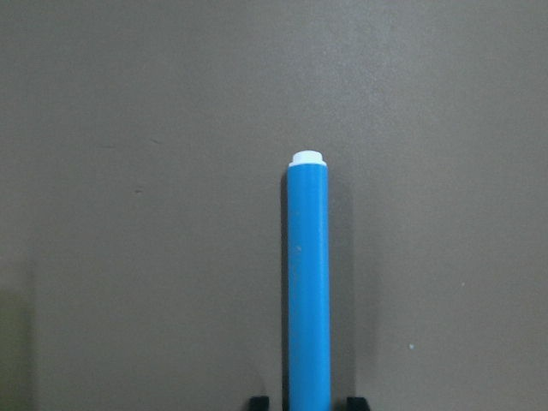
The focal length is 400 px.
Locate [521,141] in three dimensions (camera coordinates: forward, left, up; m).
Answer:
(0.172, -0.108, 0.027)

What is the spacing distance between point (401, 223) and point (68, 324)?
0.448ft

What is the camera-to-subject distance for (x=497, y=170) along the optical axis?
0.170 m

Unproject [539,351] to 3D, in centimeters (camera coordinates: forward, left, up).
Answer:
(16.3, -11.0, -6.1)

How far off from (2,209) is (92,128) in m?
0.046

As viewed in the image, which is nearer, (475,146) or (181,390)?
(181,390)

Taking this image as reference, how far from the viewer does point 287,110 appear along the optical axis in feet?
0.542

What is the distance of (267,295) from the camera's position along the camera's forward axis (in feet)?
0.512

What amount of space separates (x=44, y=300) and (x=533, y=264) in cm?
19.8

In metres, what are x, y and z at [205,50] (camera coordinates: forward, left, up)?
(0.165, 0.029, 0.064)

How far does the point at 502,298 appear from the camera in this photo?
16.4 cm

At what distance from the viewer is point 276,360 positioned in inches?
6.04

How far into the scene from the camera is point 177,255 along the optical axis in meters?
0.155

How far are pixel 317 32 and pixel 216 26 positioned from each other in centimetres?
4.3

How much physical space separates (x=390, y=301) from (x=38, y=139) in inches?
6.07

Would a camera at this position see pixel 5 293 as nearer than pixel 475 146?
Yes

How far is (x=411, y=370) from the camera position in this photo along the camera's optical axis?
0.157 metres

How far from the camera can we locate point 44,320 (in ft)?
0.486

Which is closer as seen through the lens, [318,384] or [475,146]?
[318,384]

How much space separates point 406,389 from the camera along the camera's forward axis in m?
0.156
